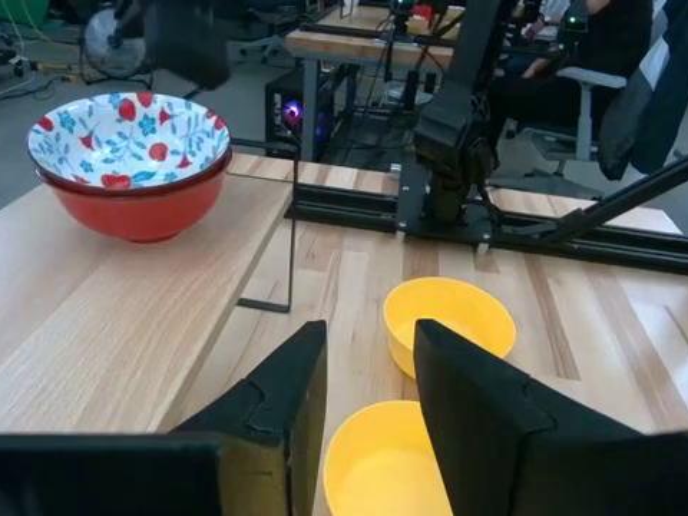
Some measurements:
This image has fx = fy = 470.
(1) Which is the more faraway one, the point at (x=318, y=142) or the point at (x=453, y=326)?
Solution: It would be the point at (x=318, y=142).
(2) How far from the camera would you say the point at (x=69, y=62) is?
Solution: That's 12.2 ft.
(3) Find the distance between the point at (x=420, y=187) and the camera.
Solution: 2.3 ft from the camera.
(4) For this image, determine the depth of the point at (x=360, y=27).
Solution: About 6.5 ft from the camera.
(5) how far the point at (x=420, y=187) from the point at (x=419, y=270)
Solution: Around 0.6 ft.
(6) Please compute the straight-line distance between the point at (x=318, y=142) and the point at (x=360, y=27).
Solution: Approximately 1.7 ft.
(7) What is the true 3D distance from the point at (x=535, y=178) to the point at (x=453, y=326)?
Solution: Close to 7.6 ft.
